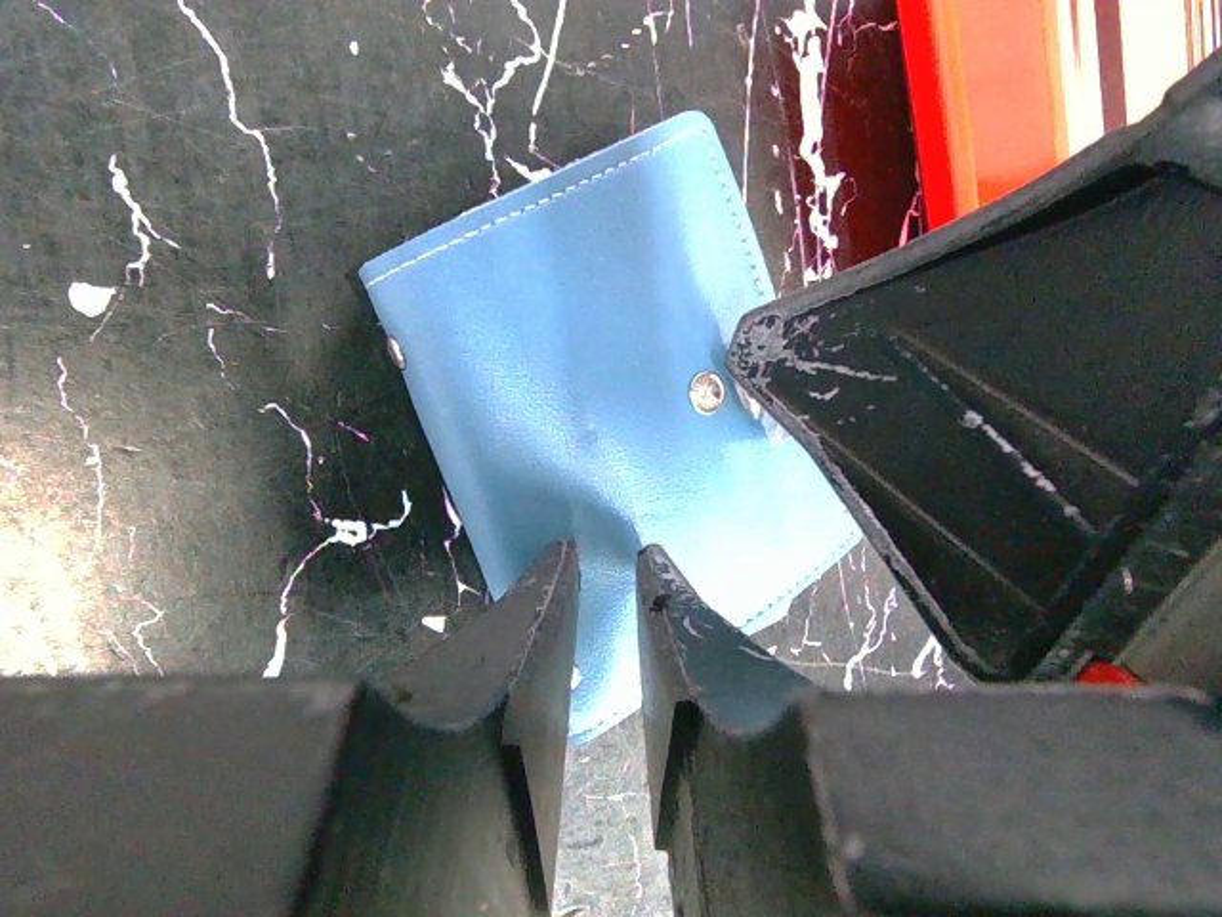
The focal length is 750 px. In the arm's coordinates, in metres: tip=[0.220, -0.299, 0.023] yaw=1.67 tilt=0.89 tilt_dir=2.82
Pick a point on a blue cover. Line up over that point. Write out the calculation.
Blue cover: at (558, 316)
Where the gripper would land: (603, 562)
Offset right in the picture: about -0.010 m
Offset up in the picture: about 0.048 m
Picture right, in the arm's axes = (cos(yaw), sin(yaw)) = (cos(1.67), sin(1.67)) = (-0.099, 0.995)
Picture up, in the arm's axes = (-sin(yaw), cos(yaw)) = (-0.995, -0.099)
Move = offset right * picture right + offset up * picture up = -0.010 * (-0.099, 0.995) + 0.048 * (-0.995, -0.099) = (-0.047, -0.015) m
Goal = tip + move = (0.220, -0.299) + (-0.047, -0.015) = (0.173, -0.314) m
Length of the move = sqrt((-0.047)^2 + (-0.015)^2) = 0.049 m
Lined up to begin with (within 0.02 m)? 0.049 >= 0.02, so no
